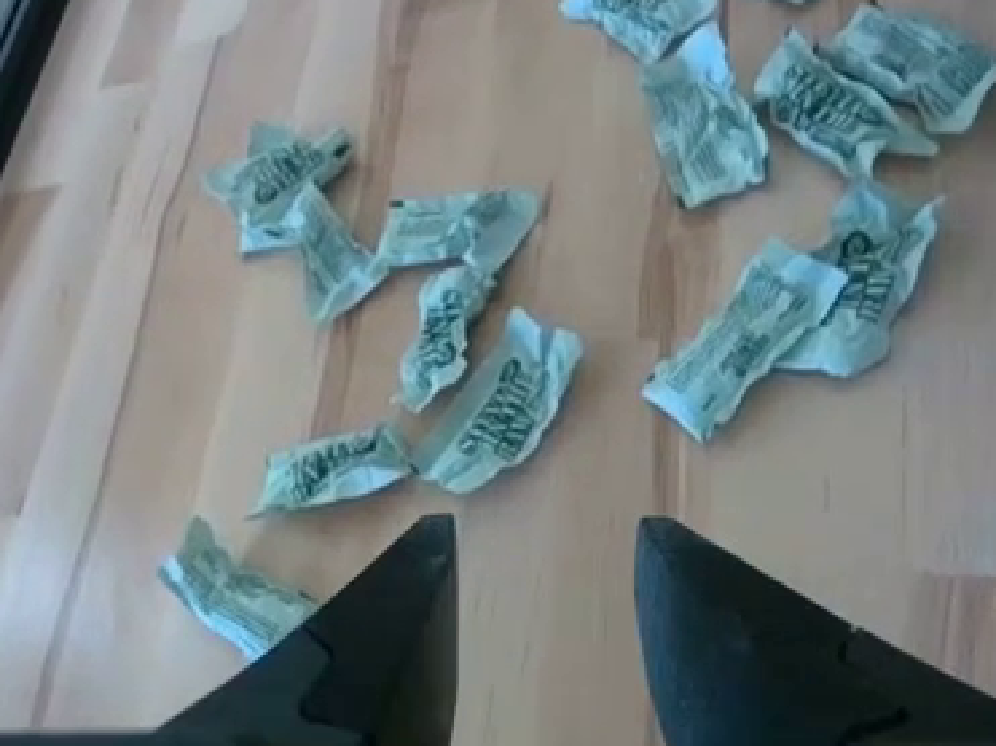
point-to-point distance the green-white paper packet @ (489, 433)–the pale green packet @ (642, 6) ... 0.15 metres.
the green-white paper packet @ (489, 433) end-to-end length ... 0.06 metres.
